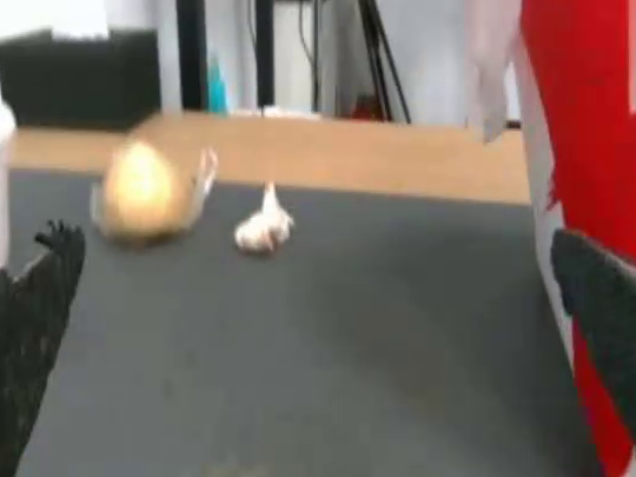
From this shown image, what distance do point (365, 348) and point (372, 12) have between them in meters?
2.551

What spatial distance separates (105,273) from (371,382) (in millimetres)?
237

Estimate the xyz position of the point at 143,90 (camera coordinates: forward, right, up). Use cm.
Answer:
(83.9, -25.9, 16.5)

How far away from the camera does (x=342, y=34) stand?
250.3 centimetres

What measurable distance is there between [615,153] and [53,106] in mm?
760

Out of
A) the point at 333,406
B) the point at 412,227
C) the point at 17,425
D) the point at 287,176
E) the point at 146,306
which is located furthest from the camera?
the point at 287,176

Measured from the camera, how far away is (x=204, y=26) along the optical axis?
1.014m

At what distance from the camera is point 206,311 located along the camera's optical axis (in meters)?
0.424

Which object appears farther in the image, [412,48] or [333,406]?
[412,48]

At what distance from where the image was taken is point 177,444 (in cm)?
31.5

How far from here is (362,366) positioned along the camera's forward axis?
37.3 centimetres

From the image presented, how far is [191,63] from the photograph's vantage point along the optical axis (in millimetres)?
1012

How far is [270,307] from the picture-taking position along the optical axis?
42.8cm

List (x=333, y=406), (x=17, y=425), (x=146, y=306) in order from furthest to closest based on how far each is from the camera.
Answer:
(x=146, y=306) > (x=333, y=406) > (x=17, y=425)

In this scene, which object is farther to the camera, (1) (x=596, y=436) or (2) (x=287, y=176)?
(2) (x=287, y=176)

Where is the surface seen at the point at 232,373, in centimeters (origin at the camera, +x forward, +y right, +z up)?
(36.5, -5.5, -6.5)

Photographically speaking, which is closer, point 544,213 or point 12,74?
point 544,213

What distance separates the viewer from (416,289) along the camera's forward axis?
0.453 meters

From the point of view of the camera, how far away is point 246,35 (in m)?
1.577

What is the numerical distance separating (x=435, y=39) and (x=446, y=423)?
9.353 ft

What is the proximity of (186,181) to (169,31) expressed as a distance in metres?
0.645

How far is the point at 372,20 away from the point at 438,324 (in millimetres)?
2533

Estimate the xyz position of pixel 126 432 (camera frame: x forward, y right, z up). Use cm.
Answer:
(32.2, -10.9, -8.3)
